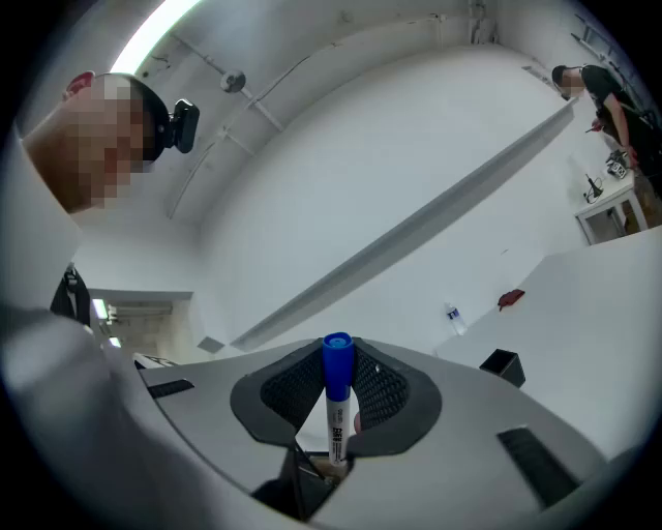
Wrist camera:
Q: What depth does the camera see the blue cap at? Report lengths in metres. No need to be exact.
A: 0.09 m
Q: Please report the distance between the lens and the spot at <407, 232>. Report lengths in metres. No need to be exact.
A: 0.85 m
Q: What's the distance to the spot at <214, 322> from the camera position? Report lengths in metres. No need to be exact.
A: 1.18 m
